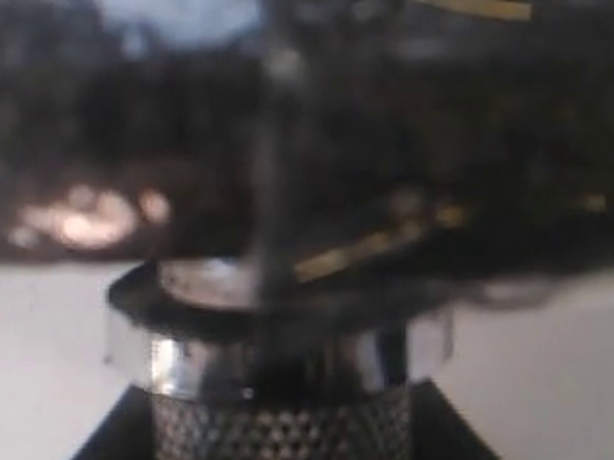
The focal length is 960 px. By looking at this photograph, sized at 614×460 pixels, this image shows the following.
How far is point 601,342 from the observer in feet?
0.574

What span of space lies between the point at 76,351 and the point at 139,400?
7.4 centimetres

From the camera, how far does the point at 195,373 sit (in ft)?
0.275

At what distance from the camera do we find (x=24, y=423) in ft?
0.566

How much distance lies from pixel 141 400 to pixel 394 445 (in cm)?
2.8

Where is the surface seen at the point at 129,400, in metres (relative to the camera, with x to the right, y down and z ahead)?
(-0.019, 0.018, 0.102)

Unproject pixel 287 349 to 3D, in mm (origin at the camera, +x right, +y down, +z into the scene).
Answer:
(-2, 10, 83)

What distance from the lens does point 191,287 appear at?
8.3 cm

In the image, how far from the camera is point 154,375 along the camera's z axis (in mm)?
85

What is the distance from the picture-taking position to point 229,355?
8.3 cm

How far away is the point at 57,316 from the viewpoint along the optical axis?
0.569 feet

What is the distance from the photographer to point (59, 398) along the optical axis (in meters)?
0.173

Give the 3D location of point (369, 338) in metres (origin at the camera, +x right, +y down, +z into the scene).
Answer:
(0.005, 0.009, 0.084)

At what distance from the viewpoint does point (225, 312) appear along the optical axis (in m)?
0.082

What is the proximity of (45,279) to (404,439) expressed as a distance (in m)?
0.099
